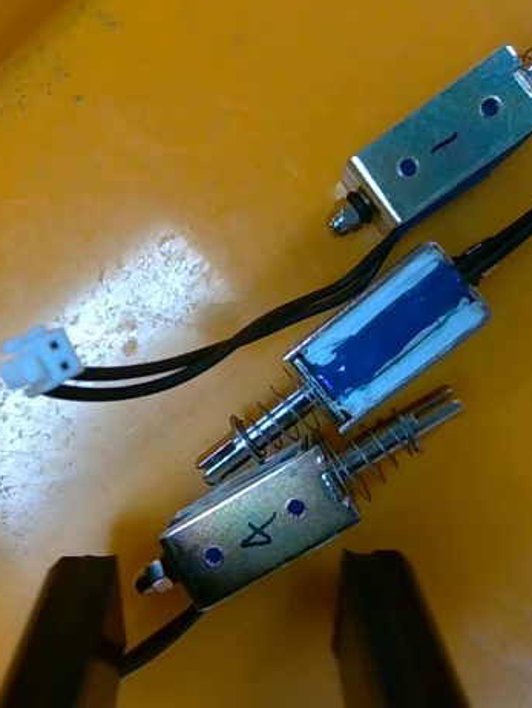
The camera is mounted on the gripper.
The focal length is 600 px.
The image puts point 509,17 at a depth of 10.1cm.
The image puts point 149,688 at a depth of 11.6cm.
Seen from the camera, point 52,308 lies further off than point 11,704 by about 3.2cm.
